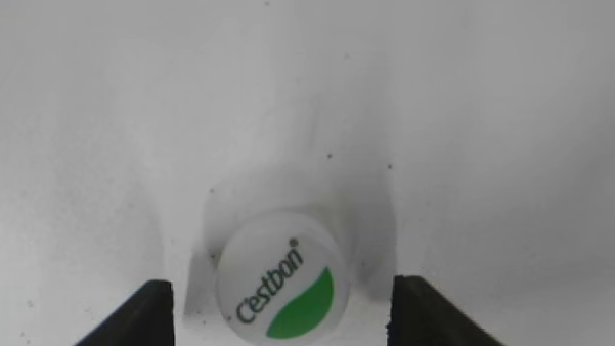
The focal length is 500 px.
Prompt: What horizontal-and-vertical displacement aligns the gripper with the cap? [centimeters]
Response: 0.1cm to the left, 1.4cm up.

